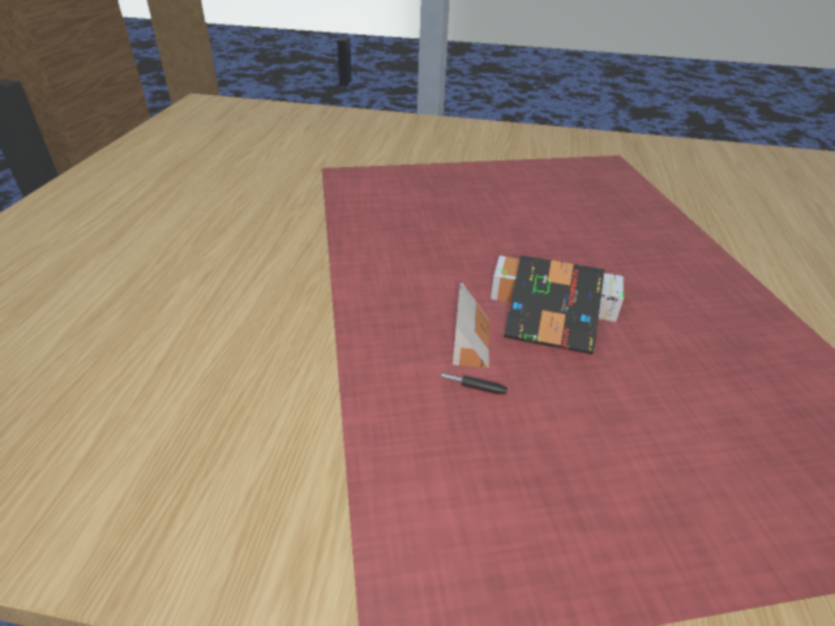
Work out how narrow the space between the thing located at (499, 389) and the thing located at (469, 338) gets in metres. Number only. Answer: 0.017
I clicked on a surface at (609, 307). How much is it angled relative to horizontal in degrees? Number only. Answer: 90
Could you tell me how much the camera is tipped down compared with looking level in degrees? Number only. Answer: 39
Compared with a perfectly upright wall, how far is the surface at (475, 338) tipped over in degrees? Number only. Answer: 35
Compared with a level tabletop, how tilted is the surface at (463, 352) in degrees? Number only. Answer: 90
